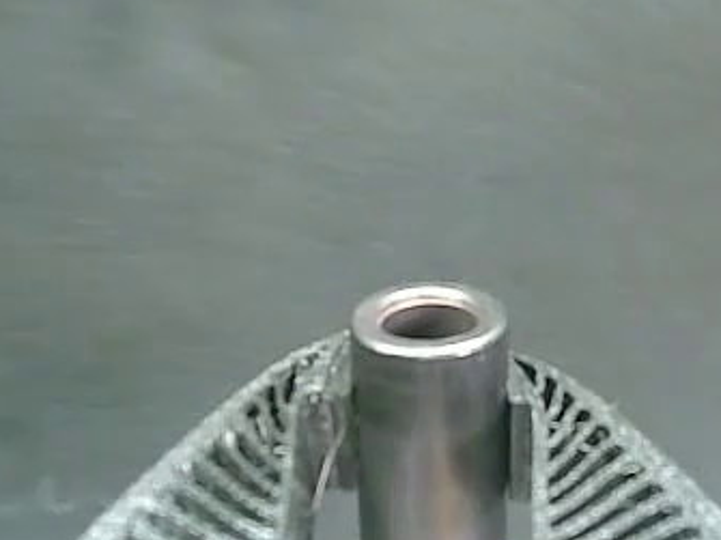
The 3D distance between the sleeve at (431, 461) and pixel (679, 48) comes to 17.0 centimetres.
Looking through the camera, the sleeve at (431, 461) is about 12.0 centimetres away.
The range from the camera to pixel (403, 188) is 22.2 centimetres.
